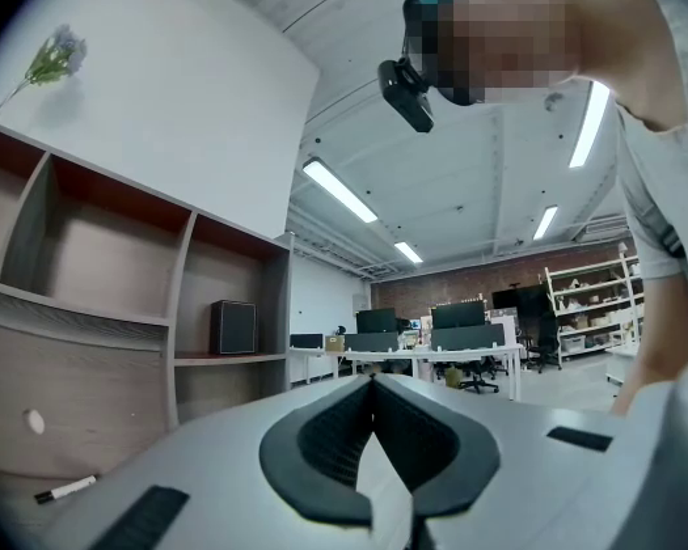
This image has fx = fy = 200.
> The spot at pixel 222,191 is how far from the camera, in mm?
Approximately 535 millimeters.
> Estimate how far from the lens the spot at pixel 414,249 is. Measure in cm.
Depth: 417.0 centimeters.
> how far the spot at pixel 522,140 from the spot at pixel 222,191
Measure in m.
approx 2.797 meters
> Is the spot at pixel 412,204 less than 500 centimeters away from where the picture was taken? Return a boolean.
true
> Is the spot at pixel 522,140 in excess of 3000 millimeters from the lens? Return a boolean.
false
